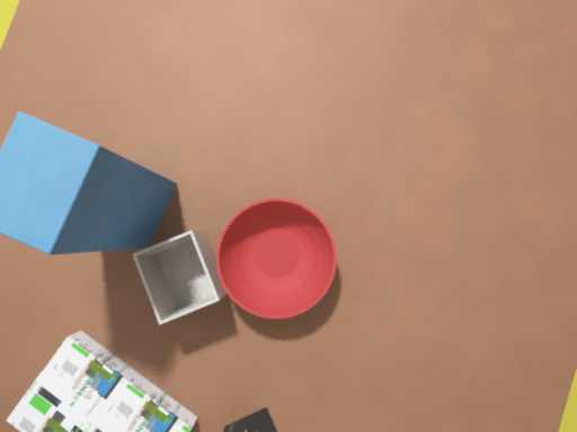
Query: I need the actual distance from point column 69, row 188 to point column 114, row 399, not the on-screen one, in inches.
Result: 10.5 inches
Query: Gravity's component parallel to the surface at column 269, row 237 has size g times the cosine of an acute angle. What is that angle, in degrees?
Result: 88°
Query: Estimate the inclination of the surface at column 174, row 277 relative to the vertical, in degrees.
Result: 89°
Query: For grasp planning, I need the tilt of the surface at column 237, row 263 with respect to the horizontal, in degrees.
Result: 47°
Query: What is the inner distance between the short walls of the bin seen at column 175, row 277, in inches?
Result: 2.8 inches
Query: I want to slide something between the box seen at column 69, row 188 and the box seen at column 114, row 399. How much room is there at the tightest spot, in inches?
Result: 4.6 inches
